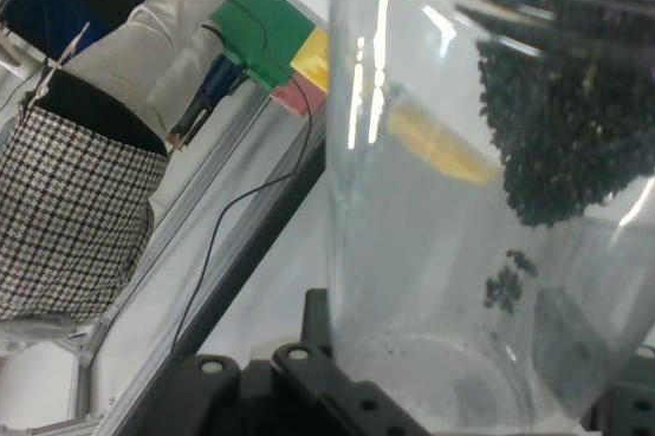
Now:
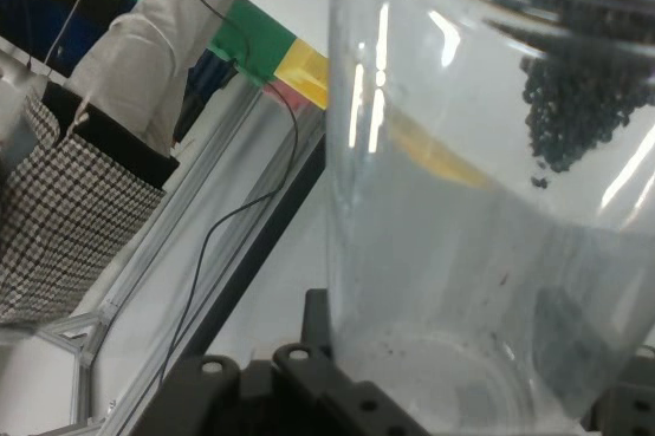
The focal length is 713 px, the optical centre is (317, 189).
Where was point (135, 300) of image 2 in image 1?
[136, 300]
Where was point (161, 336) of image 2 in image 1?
[162, 334]
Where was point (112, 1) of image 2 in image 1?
[128, 2]
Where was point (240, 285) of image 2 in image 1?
[254, 259]
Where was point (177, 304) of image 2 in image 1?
[179, 303]
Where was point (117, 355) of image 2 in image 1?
[117, 353]
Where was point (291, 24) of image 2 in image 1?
[318, 4]
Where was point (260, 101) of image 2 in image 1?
[268, 107]
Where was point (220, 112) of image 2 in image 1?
[227, 118]
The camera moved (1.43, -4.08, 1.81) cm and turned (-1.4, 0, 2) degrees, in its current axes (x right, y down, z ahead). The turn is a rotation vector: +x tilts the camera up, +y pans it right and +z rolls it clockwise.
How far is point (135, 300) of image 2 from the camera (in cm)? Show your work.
Same point in image 1: (136, 300)
Lens distortion: small
Corrected for the turn = (136, 300) rotated by (1.4, 0, -2) degrees = (140, 288)
Parallax in y = 288 − 300 = -12 px
Pixels from centre = 288 − 189 = 99 px
Depth = (focal length × move down − pixels from centre × move ahead) / parallax = (713 × (-4.08) − 99 × 1.81) / (-12) = (-2909.04 − 179.19) / (-12) = -3088.23 / (-12) = 257.4 cm
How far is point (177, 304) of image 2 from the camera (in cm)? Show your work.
Same point in image 1: (179, 303)
Lens distortion: small
Corrected for the turn = (179, 303) rotated by (1.4, 0, -2) degrees = (183, 290)
Parallax in y = 290 − 304 = -14 px
Pixels from centre = 290 − 189 = 101 px
Depth = (focal length × move down − pixels from centre × move ahead) / parallax = (713 × (-4.08) − 101 × 1.81) / (-14) = (-2909.04 − 182.81) / (-14) = -3091.85 / (-14) = 220.8 cm
